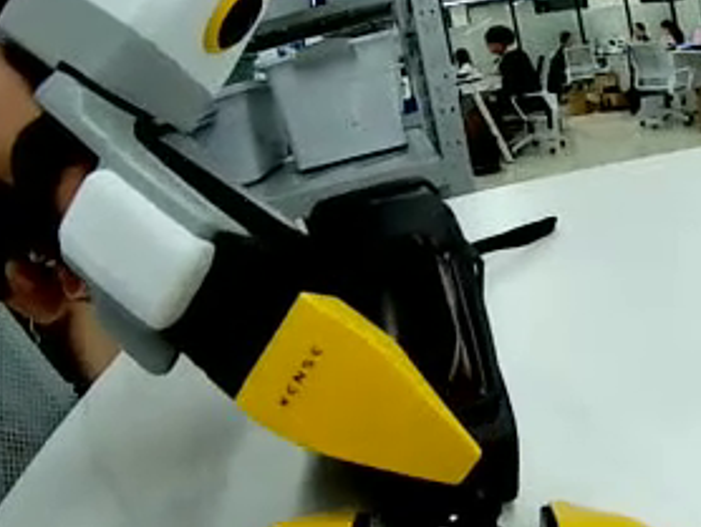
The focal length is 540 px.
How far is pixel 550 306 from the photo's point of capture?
23.3cm

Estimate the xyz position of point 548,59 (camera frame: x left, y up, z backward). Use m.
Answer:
(-2.032, 2.194, -5.079)

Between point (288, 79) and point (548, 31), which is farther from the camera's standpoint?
point (548, 31)

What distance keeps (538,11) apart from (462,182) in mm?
5248

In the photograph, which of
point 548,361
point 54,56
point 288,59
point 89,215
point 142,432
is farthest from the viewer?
point 288,59

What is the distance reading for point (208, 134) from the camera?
3.869 ft

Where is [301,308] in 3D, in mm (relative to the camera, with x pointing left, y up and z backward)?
(9, -8, -99)

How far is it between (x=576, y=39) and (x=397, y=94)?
5048 millimetres

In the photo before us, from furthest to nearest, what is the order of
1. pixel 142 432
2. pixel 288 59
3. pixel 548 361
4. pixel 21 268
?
pixel 288 59
pixel 142 432
pixel 548 361
pixel 21 268

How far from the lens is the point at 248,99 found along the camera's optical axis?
1159 mm

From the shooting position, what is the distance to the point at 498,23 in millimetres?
5199

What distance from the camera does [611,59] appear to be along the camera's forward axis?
4.950m

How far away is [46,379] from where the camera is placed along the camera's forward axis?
0.285 metres

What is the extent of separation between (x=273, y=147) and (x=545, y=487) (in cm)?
126.9

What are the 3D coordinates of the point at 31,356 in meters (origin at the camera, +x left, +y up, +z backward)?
(0.199, -0.056, -0.282)

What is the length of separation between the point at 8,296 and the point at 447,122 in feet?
2.731

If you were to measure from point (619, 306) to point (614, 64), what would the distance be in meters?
5.859

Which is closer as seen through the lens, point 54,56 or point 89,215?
point 89,215

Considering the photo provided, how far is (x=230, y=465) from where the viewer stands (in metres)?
0.188

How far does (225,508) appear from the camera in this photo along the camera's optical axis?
165 mm

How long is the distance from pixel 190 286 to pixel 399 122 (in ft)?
3.568

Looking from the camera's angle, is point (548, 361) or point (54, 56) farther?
point (548, 361)

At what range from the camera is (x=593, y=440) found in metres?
0.144
